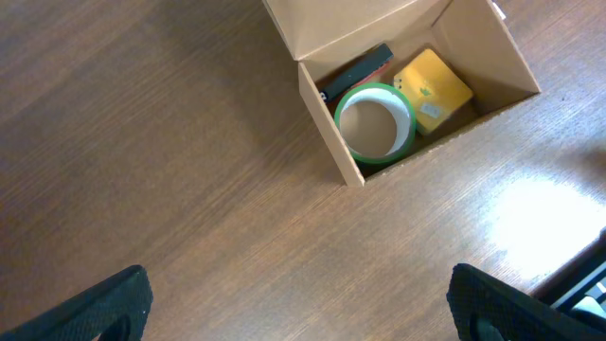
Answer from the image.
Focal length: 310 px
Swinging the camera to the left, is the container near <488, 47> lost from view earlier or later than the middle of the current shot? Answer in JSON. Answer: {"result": "earlier"}
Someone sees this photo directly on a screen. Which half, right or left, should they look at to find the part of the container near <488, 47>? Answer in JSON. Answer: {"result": "right"}
